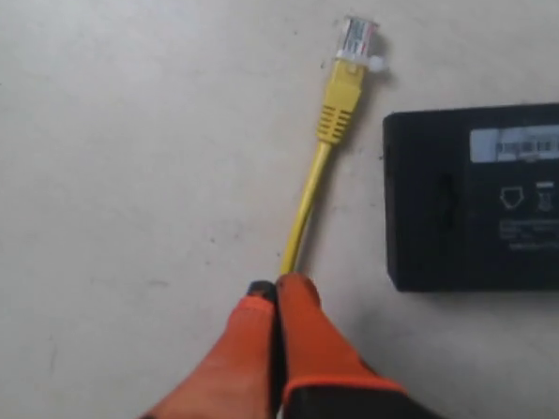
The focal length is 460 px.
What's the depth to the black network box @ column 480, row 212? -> I'd say 13.4 centimetres.
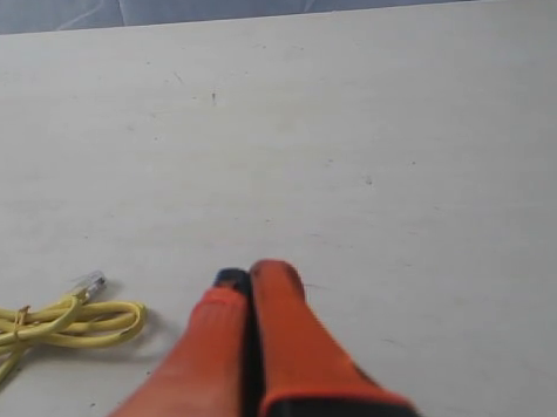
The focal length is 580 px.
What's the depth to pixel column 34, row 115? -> I'd say 51.1 centimetres.
